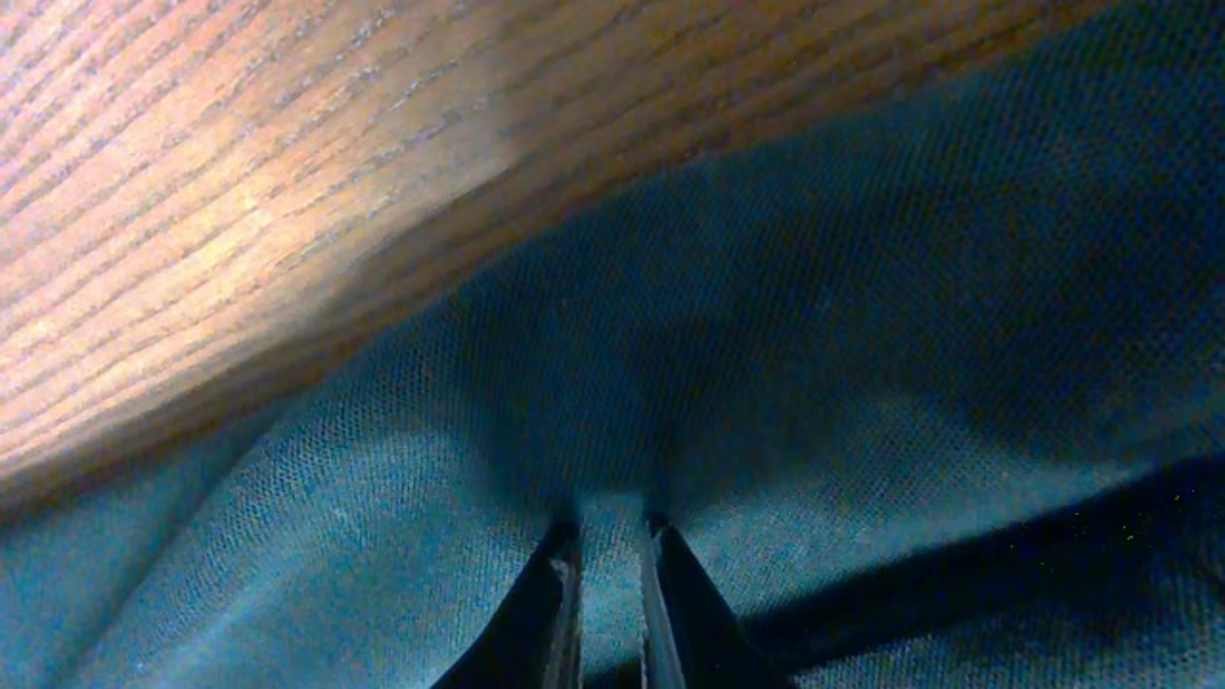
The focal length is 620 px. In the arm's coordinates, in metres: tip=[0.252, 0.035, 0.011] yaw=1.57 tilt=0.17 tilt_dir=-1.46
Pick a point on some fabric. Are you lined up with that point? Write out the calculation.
Fabric: pixel (862, 343)
Where the gripper would land: (619, 513)
Offset right in the picture: about 0.035 m
Offset up in the picture: about 0.033 m
Picture right, in the arm's axes = (cos(yaw), sin(yaw)) = (cos(1.57), sin(1.57)) = (0.001, 1.000)
Picture up, in the arm's axes = (-sin(yaw), cos(yaw)) = (-1.000, 0.001)
Move = offset right * picture right + offset up * picture up = 0.035 * (0.001, 1.000) + 0.033 * (-1.000, 0.001) = (-0.033, 0.035) m
Goal = tip + move = (0.252, 0.035) + (-0.033, 0.035) = (0.219, 0.070) m
Distance to move = sqrt((-0.033)^2 + 0.035^2) = 0.048 m
Lined up (within 0.02 m)? 0.048 >= 0.02, so no
